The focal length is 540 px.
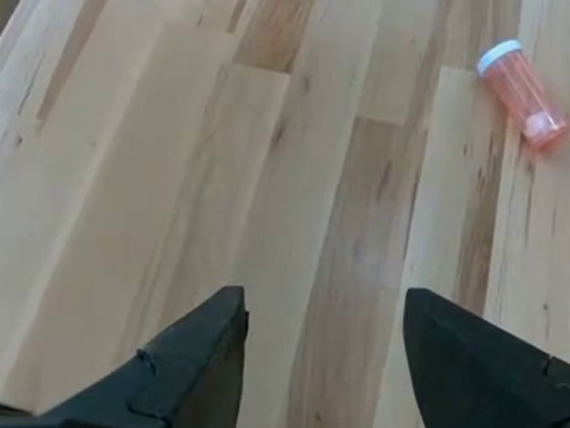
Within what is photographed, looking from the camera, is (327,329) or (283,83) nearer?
(327,329)

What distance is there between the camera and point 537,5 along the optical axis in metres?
0.34

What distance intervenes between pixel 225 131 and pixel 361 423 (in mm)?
173

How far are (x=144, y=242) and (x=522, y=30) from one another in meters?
0.27

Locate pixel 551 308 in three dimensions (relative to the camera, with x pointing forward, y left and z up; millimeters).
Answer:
(268, -134, -48)

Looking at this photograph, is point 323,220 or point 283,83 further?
point 283,83

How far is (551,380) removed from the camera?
0.223 feet

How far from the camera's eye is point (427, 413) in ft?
0.31

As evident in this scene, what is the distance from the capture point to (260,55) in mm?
332

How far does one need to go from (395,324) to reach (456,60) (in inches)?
6.68

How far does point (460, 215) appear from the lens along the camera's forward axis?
11.36 inches

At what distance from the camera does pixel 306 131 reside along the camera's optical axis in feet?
1.02

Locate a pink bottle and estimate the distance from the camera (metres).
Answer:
[526,93], 0.303 metres

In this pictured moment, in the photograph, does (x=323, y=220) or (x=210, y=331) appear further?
(x=323, y=220)

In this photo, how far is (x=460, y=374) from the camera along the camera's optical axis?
8.1 centimetres

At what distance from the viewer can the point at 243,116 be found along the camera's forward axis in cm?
31.5

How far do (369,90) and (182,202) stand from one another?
0.423 ft

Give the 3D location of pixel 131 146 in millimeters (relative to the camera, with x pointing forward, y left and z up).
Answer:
(308, 88, 39)
